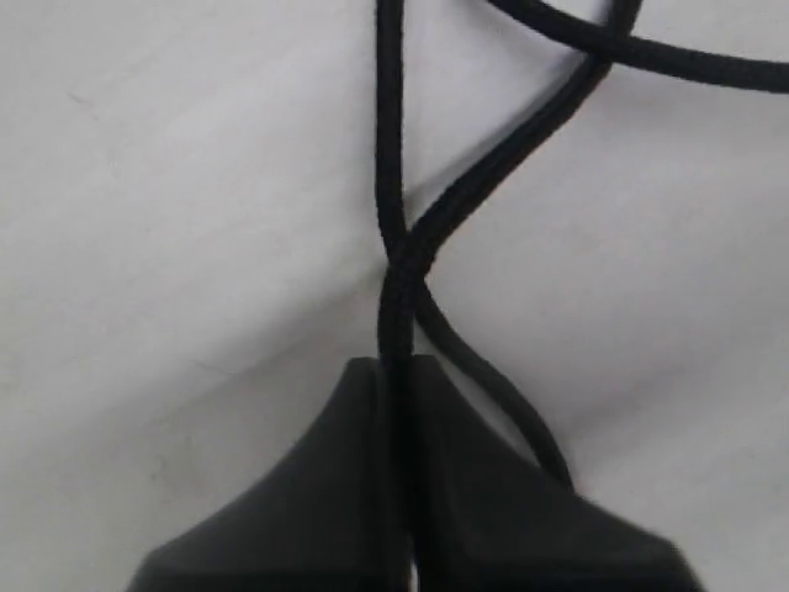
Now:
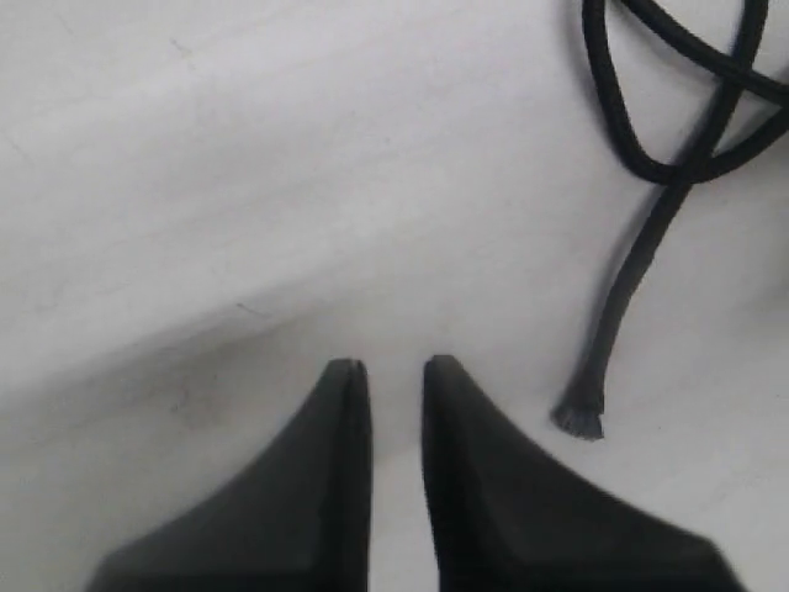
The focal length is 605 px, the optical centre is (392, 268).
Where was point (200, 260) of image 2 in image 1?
[146, 320]
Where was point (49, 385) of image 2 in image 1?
[32, 461]
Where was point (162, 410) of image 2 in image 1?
[141, 477]
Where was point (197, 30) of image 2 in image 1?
[91, 80]
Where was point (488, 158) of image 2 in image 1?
[447, 153]
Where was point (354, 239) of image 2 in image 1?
[305, 273]
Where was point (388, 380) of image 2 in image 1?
hidden
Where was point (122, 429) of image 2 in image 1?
[108, 499]
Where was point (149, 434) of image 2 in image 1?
[135, 502]
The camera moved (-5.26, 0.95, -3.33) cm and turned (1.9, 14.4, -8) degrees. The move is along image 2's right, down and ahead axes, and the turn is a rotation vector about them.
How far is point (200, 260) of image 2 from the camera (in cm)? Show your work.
In image 1: (146, 320)
Lens distortion: small
With the camera's turn undone = (146, 320) rotated by (-1.9, -14.4, 8) degrees = (-64, 298)
Shift in x = -64 - 200 = -264 px
Pixels from centre = -64 - 392 = -456 px
Depth = (focal length * move right - pixels from centre * move ahead) / shift = (605 * (-5.26) - (-456) * (-3.33)) / (-264) = (-3182.3 - 1518.48) / (-264) = -4700.78 / (-264) = 17.8 cm
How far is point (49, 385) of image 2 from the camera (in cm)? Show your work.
In image 1: (32, 461)
Lens distortion: small
With the camera's turn undone = (32, 461) rotated by (-1.9, -14.4, 8) degrees = (-256, 453)
Shift in x = -256 - 49 = -305 px
Pixels from centre = -256 - 392 = -648 px
Depth = (focal length * move right - pixels from centre * move ahead) / shift = (605 * (-5.26) - (-648) * (-3.33)) / (-305) = (-3182.3 - 2157.84) / (-305) = -5340.14 / (-305) = 17.5 cm
